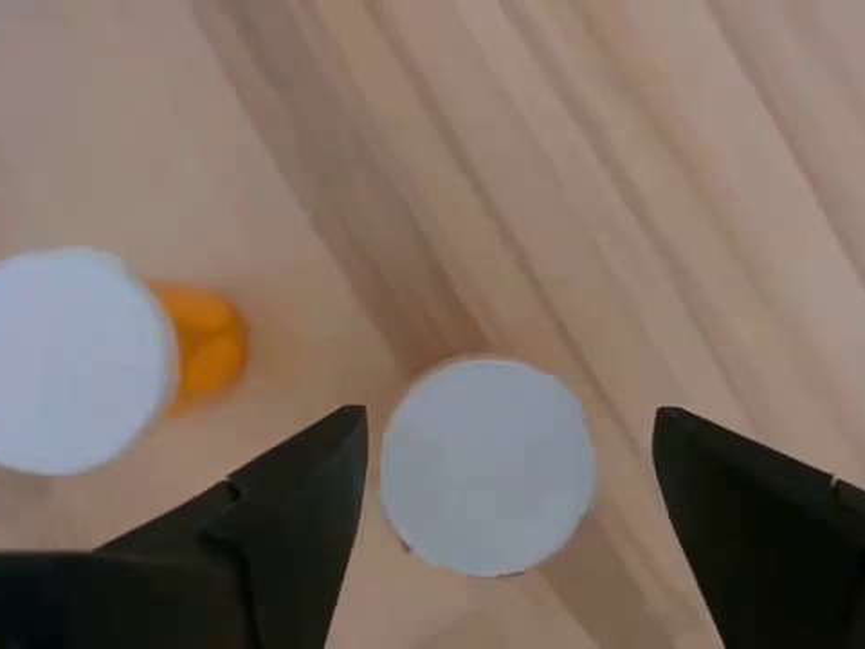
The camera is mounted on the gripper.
Seen from the gripper's frame, the fingertips reach the white cap @ (53,354) by moving 3.6 inches left, 0.4 inches up and 0.4 inches forward.
